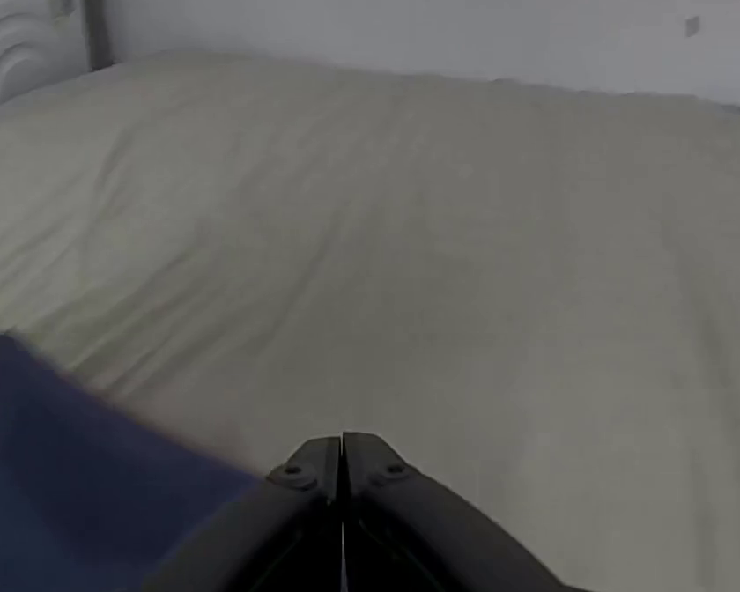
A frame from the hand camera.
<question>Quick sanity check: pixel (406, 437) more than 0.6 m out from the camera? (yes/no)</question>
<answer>no</answer>
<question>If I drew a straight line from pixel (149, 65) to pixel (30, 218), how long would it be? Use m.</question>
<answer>about 0.78 m</answer>
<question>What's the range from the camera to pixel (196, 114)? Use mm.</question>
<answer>about 689 mm</answer>
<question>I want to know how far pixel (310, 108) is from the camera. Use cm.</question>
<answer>about 71 cm</answer>
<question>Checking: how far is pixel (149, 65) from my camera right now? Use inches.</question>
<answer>about 41 in</answer>
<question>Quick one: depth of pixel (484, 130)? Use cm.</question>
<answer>about 65 cm</answer>
